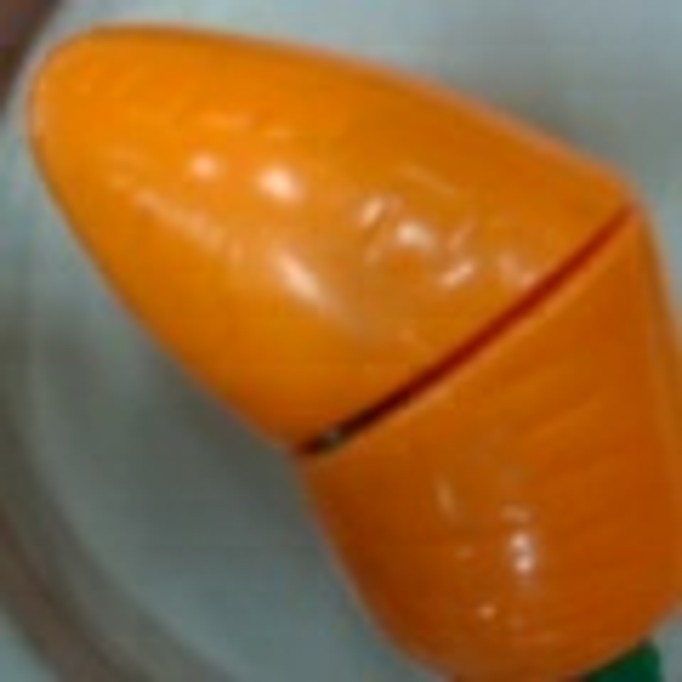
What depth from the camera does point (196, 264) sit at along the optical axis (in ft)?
0.205

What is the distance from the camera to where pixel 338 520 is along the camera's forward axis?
0.068 meters

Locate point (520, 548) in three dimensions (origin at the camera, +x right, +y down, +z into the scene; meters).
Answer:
(0.011, 0.013, 0.062)

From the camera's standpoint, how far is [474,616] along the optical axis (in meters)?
0.065

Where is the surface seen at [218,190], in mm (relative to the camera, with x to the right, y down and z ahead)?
(-11, -13, 61)

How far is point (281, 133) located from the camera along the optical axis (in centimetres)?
6.1

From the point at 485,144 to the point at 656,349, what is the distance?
19 mm

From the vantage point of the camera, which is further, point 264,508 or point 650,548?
point 264,508

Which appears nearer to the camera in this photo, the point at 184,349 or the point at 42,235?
the point at 184,349

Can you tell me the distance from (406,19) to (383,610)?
55 mm

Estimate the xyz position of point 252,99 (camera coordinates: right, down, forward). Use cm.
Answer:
(-0.8, -2.0, 6.3)

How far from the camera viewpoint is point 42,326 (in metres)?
0.095

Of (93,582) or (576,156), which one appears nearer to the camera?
(576,156)

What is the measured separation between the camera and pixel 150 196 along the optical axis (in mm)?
63

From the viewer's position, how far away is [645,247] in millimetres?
63

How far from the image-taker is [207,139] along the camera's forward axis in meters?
0.062

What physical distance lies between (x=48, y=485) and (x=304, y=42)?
0.056 metres

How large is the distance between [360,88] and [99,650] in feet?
0.232

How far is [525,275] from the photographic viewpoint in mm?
58
